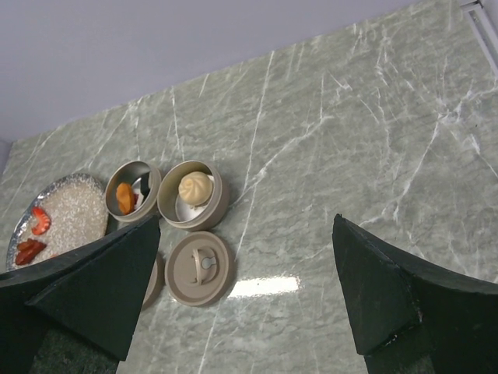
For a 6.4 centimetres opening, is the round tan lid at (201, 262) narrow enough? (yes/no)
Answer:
No.
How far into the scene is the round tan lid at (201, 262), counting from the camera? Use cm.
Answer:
46.4 centimetres.
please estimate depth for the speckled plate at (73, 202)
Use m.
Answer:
0.651 metres.
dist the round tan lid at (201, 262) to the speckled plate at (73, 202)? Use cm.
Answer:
37.0 centimetres.
